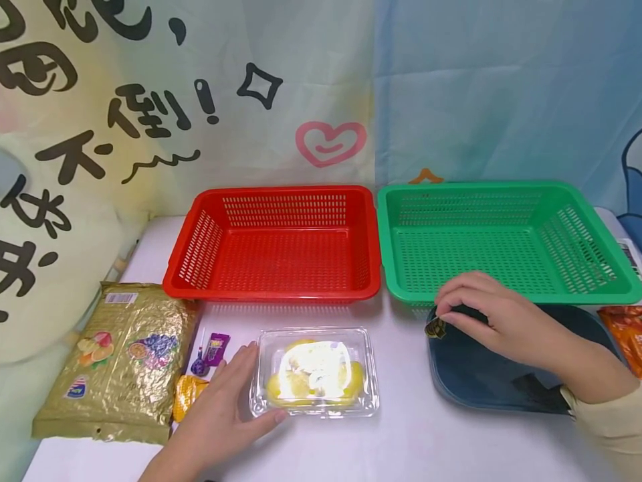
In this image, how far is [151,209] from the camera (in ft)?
2.390

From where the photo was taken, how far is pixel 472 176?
638 millimetres

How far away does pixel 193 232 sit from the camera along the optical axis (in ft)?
1.972

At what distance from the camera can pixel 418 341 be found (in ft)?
1.762

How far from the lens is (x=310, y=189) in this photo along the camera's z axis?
2.138 feet

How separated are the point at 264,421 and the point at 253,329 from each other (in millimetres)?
185

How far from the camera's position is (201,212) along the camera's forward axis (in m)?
0.630

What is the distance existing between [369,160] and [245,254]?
1.040ft

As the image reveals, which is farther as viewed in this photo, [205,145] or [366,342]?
[205,145]

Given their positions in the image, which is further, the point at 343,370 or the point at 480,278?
the point at 343,370

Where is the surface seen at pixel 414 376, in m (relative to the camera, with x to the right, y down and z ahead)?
(0.140, 0.225, 0.500)

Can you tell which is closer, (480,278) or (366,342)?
(480,278)

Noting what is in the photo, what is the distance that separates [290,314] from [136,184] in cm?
42.4

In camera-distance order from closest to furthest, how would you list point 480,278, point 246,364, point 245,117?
1. point 480,278
2. point 246,364
3. point 245,117

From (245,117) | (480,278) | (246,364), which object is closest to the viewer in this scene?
(480,278)

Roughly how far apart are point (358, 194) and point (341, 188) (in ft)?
0.120

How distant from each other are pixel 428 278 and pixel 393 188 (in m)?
0.196

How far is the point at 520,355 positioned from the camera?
359mm

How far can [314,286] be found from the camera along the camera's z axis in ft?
2.008

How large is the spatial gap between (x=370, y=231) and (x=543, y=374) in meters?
0.309

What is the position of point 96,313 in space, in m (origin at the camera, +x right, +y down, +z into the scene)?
(-0.393, 0.141, 0.560)

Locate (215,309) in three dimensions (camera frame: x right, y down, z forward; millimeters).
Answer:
(-192, 140, 594)

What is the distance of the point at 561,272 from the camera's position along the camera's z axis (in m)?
0.588
